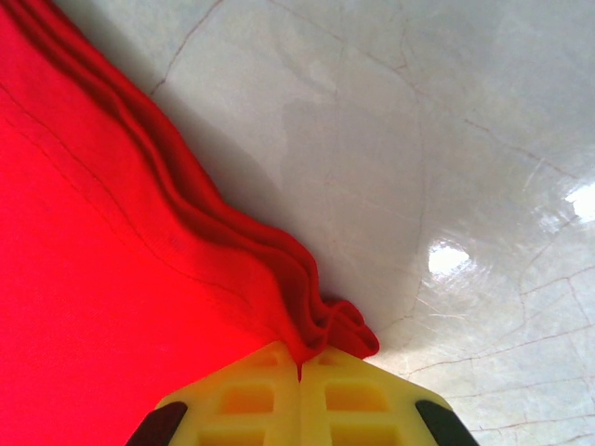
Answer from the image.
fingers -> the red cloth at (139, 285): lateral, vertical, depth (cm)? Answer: left by 4.0, up by 1.8 and forward by 0.7
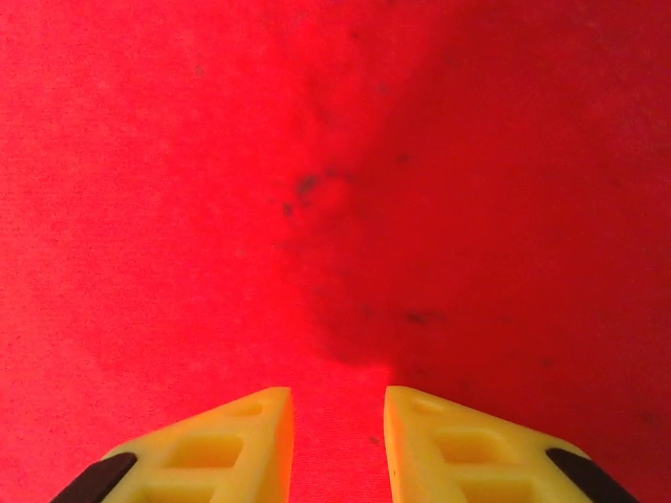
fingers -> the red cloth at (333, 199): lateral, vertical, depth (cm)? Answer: left by 0.1, up by 4.3 and forward by 1.8
